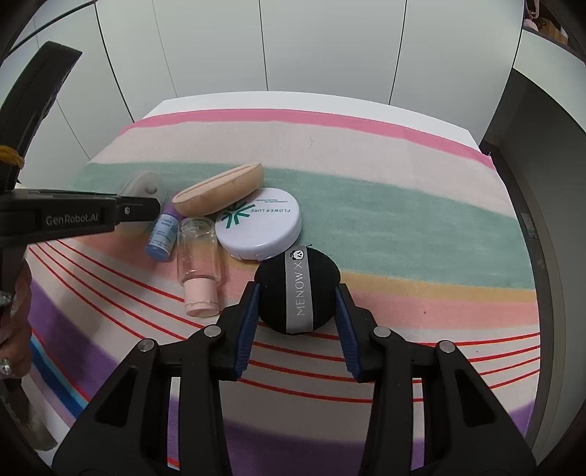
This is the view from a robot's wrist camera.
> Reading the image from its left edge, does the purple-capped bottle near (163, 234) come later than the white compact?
No.
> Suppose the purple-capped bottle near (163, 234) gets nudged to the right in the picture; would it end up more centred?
Yes.
